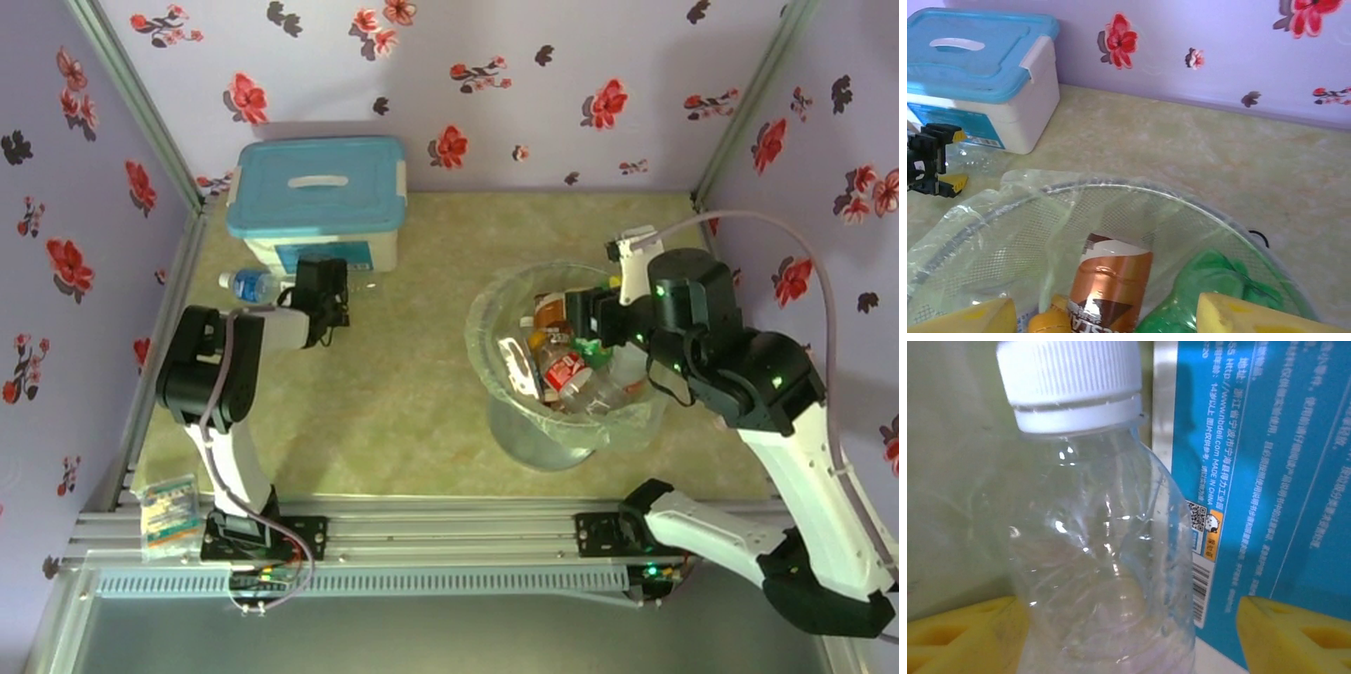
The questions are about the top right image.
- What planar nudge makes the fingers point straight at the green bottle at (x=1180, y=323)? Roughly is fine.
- About 4cm right and 7cm down.
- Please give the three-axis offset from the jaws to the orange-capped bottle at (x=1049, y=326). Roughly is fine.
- Travel 4cm left, 10cm down and 8cm forward.
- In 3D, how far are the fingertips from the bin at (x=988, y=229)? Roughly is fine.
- 15cm from the fingertips.
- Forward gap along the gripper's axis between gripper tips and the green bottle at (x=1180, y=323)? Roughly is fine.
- Looks like 6cm.
